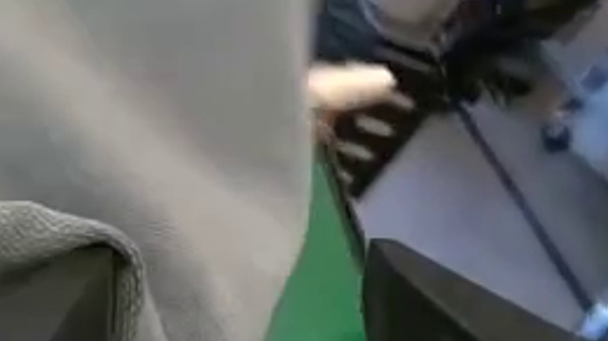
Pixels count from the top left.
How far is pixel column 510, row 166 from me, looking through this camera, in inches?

126.2 inches

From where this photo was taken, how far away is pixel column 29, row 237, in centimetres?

10.0 centimetres

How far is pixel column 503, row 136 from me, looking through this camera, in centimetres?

340.7 centimetres

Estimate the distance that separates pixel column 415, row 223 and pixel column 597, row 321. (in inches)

22.6 inches

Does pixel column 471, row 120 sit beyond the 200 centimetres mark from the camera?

yep

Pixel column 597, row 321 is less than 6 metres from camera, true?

yep

